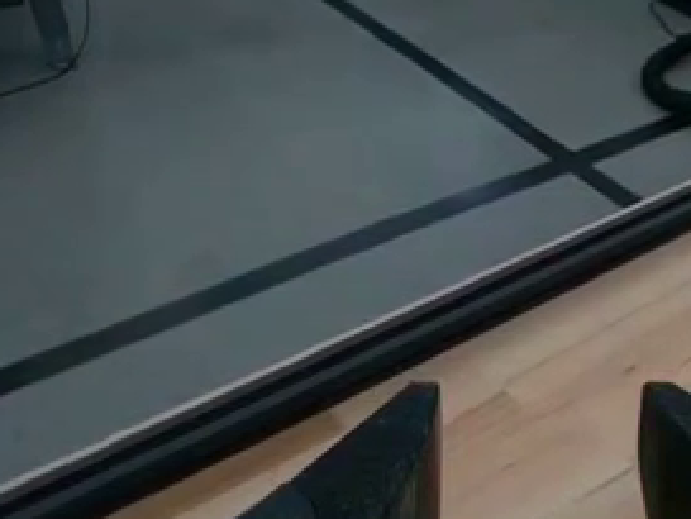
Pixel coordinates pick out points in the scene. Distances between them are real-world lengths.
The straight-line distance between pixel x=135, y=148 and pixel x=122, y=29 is 0.8 meters.
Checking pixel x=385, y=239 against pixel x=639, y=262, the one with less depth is pixel x=639, y=262.
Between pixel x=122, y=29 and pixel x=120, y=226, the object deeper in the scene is pixel x=122, y=29.
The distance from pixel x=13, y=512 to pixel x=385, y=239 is 1.6 meters.
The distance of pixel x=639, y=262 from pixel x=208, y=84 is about 2.3 meters.
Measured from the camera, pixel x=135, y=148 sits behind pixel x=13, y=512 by 2.0 meters.
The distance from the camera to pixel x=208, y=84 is 2.6 meters.
